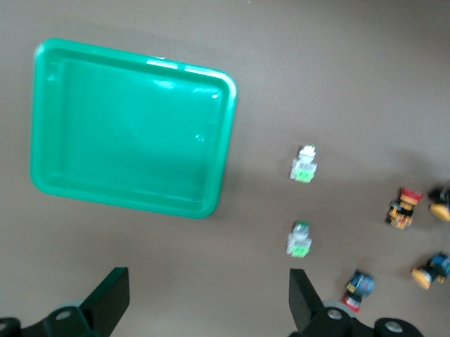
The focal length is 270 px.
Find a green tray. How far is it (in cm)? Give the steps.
Position in the image: (131, 128)
Opposite edges: (33, 112), (227, 146)
Size in pixels = √((227 − 33)² + (146 − 112)²) = 197 px
Physical size ≈ 33.2 cm
Distance from the camera = focal length × physical size ÷ size in pixels = 270 × 33.2 ÷ 197 = 45.5 cm
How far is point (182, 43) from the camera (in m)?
0.464
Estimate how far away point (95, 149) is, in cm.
49.8
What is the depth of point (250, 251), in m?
0.550
